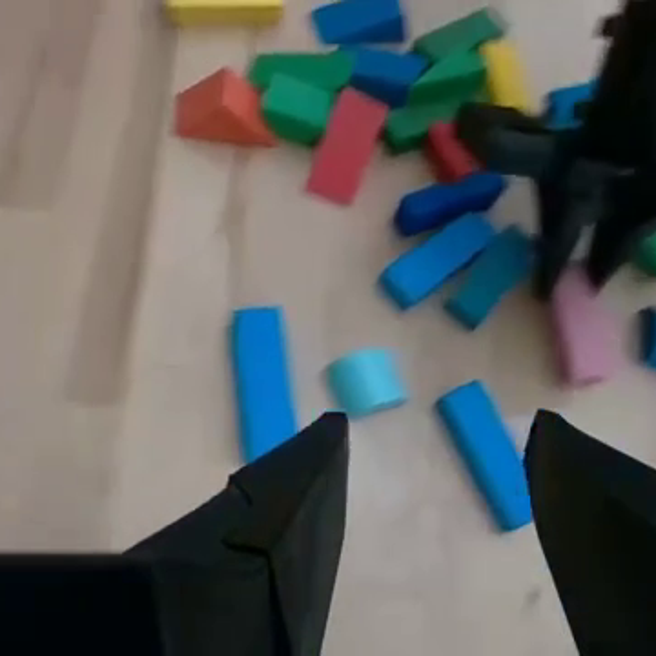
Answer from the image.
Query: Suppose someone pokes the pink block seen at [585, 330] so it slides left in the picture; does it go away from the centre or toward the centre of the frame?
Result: toward the centre
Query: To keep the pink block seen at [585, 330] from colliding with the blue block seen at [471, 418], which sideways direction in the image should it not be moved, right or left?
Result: left
